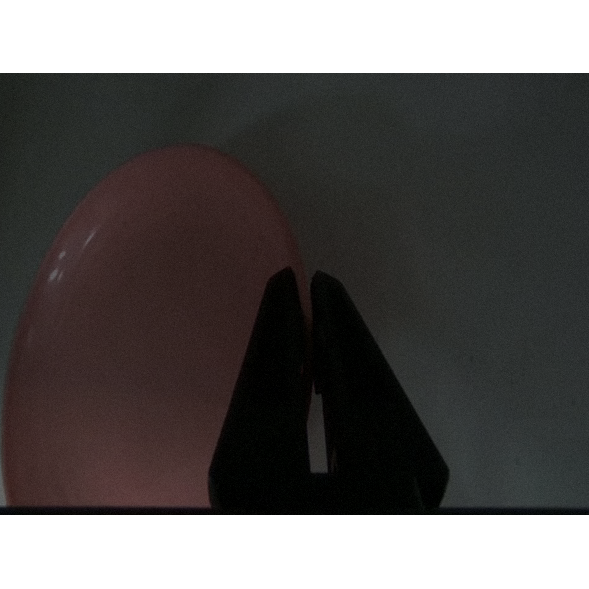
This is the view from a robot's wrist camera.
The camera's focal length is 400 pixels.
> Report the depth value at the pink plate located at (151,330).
Roughly 6.6 in
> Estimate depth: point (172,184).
Roughly 6.3 in
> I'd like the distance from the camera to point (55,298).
Roughly 7.3 in
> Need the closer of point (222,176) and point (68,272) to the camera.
Point (222,176)
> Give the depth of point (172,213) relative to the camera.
Roughly 6.4 in
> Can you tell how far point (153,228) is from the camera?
Roughly 6.6 in
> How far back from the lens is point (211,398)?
Roughly 6.0 in
